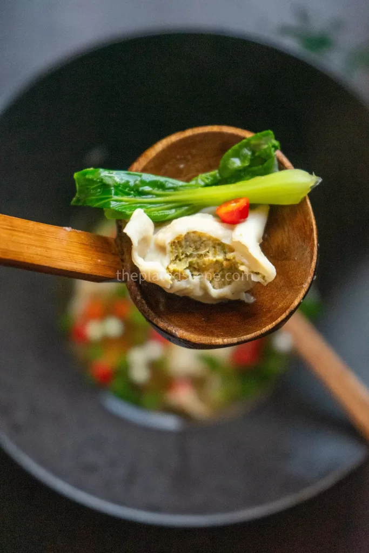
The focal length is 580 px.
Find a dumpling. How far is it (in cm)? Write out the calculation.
Location: (201, 255)
Opposite edges: (133, 247), (273, 266)
Apparent size = sqrt((273 - 133)^2 + (266 - 247)^2) = 141 px
Actual size: about 4.7 cm
Distance = focal length * actual size / apparent size = 580 * 4.7 / 141 = 19.3 cm
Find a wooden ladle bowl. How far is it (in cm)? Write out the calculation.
Location: (276, 247)
Opposite edges: (198, 127), (245, 341)
Apparent size = sqrt((245 - 198)^2 + (341 - 127)^2) = 219 px
Actual size: about 7.6 cm
Distance = focal length * actual size / apparent size = 580 * 7.6 / 219 = 20.1 cm
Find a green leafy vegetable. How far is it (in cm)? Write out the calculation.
Location: (200, 190)
Opposite edges: (72, 202), (316, 177)
Apparent size = sqrt((316 - 72)^2 + (202 - 177)^2) = 245 px
Actual size: about 8.4 cm
Distance = focal length * actual size / apparent size = 580 * 8.4 / 245 = 19.9 cm
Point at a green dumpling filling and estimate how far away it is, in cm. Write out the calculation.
Location: (203, 259)
Opposite edges: (169, 249), (244, 272)
Apparent size = sqrt((244 - 169)^2 + (272 - 249)^2) = 78 px
Actual size: about 2.6 cm
Distance = focal length * actual size / apparent size = 580 * 2.6 / 78 = 19.3 cm
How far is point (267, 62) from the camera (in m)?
0.258
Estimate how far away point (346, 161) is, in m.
0.269
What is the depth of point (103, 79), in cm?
26.5
